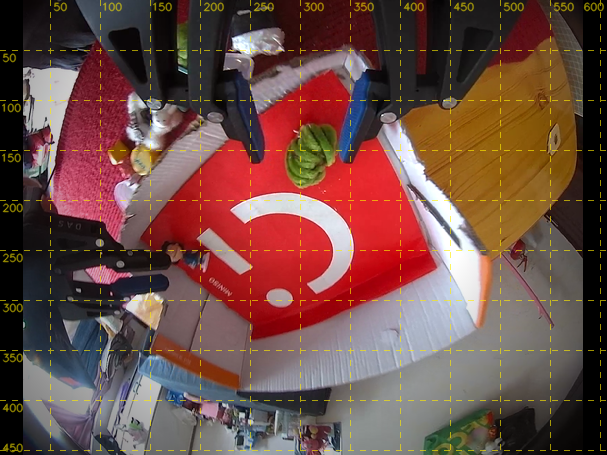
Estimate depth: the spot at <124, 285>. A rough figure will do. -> approximately 13 cm
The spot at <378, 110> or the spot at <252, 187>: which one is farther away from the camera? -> the spot at <252, 187>
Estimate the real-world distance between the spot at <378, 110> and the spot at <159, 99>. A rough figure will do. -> approximately 9 cm
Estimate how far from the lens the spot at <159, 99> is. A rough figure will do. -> approximately 6 cm
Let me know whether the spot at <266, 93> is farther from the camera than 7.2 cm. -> yes
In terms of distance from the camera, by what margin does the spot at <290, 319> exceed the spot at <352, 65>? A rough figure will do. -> approximately 15 cm
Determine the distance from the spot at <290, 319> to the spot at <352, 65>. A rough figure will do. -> approximately 27 cm
